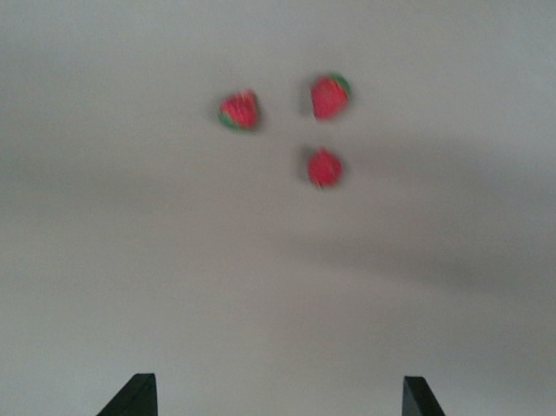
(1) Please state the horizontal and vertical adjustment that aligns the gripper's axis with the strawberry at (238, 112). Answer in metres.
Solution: left: 0.050 and up: 0.139
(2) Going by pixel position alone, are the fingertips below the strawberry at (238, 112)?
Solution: yes
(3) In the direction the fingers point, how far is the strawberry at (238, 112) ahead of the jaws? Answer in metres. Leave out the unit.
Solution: 0.212
